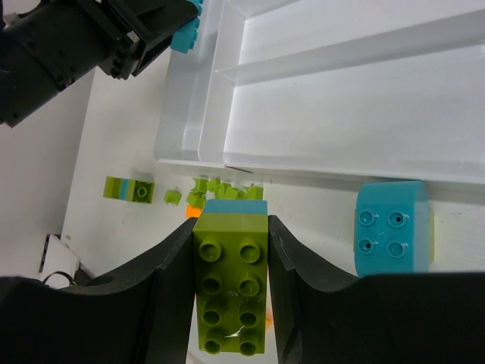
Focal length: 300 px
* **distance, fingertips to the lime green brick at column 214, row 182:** 194 millimetres
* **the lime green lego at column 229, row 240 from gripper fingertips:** 27 millimetres
